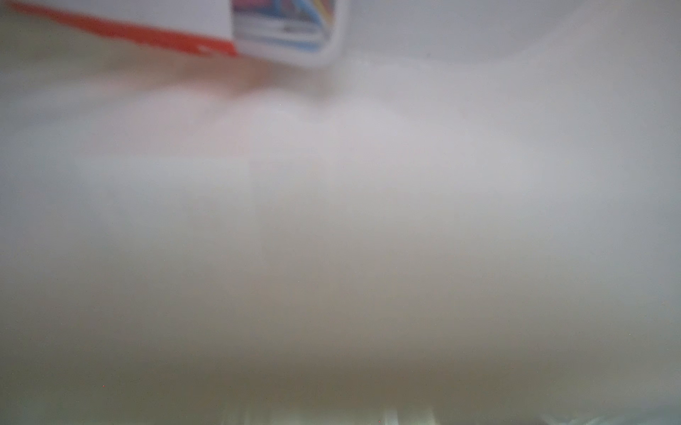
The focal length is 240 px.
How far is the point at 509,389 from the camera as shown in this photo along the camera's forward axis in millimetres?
76

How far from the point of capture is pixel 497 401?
5.9 cm

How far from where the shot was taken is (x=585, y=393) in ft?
0.253

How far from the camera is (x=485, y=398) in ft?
0.198

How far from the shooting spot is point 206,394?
0.062m

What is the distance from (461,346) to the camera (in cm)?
11.6

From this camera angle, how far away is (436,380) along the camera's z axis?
3.24 inches

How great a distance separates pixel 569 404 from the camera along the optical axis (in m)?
0.082

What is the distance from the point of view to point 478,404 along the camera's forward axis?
0.202ft
